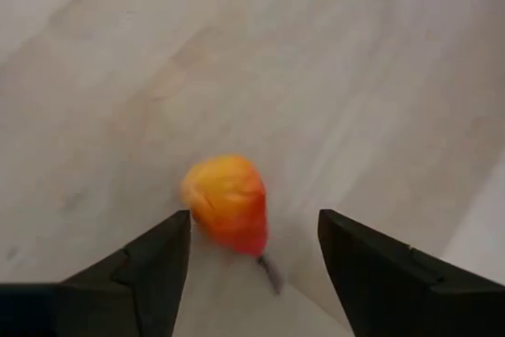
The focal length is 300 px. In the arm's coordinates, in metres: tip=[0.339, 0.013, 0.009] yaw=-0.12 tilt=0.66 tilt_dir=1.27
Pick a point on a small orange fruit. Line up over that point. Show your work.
Small orange fruit: pixel (227, 203)
Where the gripper would land: (252, 220)
Offset right in the picture: about -0.010 m
Offset up in the picture: about 0.005 m
Picture right, in the arm's axes = (cos(yaw), sin(yaw)) = (cos(-0.12), sin(-0.12)) = (0.993, -0.120)
Picture up, in the arm's axes = (-sin(yaw), cos(yaw)) = (0.120, 0.993)
Move = offset right * picture right + offset up * picture up = -0.010 * (0.993, -0.120) + 0.005 * (0.120, 0.993) = (-0.009, 0.006) m
Target = tip + move = (0.339, 0.013) + (-0.009, 0.006) = (0.330, 0.019) m
Distance to move = sqrt((-0.009)^2 + 0.006^2) = 0.011 m
Lined up to begin with (within 0.02 m)? 0.011 < 0.02, so yes
